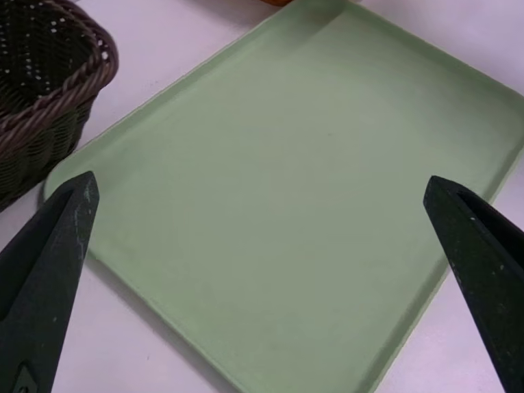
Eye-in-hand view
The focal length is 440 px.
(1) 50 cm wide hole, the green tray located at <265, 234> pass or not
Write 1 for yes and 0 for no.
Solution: 1
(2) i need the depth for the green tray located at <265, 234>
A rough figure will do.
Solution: 13 in
